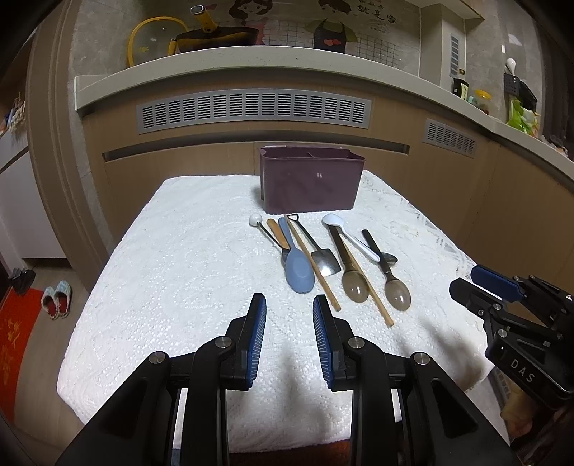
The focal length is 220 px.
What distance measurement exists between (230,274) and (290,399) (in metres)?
0.178

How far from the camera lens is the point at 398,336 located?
0.655 ft

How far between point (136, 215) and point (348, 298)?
2.168 ft

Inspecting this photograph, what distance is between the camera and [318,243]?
0.350 metres

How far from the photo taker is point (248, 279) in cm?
27.9

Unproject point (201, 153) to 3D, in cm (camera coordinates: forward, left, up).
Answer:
(51.8, 22.4, 22.6)

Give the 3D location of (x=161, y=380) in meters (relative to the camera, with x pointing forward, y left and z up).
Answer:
(0.054, 0.042, -0.047)

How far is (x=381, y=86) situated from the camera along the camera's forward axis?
44.5 cm

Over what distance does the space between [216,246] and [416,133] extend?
2.079 feet

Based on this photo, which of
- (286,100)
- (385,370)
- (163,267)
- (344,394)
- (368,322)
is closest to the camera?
(385,370)

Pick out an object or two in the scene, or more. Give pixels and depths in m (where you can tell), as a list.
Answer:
- kitchen counter (250, 62): 0.377 m
- white cloth-covered table (179, 258): 0.301 m
- purple utensil holder (310, 179): 0.385 m
- yellow-handled pan (215, 34)
- blue rice paddle (299, 270): 0.277 m
- small metal spatula (324, 263): 0.298 m

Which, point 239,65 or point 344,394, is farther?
point 239,65

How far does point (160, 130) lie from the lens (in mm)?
456

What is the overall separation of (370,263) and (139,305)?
31.9 cm

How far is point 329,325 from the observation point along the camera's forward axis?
89 millimetres

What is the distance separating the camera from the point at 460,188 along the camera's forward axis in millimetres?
657

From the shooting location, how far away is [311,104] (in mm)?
474

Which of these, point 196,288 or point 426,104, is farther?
point 426,104
